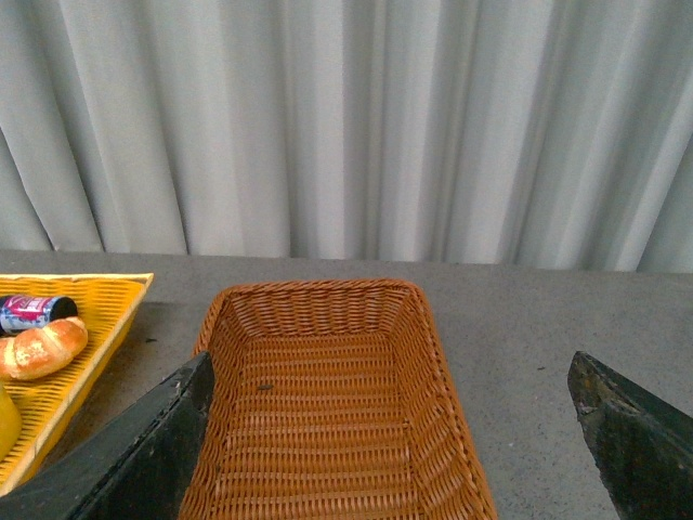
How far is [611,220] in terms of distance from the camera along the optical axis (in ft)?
2.24

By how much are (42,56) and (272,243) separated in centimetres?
40.1

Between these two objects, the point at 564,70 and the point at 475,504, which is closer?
the point at 475,504

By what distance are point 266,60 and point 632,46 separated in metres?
0.47

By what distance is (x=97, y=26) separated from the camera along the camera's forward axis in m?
0.53

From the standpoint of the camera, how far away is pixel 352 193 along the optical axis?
66.8 cm

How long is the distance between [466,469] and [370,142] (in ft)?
1.57

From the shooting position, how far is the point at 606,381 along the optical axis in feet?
0.28

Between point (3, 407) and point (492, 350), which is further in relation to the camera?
point (492, 350)

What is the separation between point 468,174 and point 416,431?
1.377 ft

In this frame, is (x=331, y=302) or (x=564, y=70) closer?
(x=331, y=302)

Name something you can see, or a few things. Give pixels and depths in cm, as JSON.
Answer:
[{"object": "brown rectangular wicker basket", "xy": [326, 434], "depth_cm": 40.0}]

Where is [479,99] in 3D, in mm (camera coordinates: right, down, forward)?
(188, -237, 611)

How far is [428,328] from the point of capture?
442 millimetres

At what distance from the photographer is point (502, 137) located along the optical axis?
2.015ft

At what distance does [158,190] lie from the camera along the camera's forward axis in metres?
0.65

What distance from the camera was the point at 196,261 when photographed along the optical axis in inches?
27.63

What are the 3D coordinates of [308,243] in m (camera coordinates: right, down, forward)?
(-0.066, -0.037, 0.725)
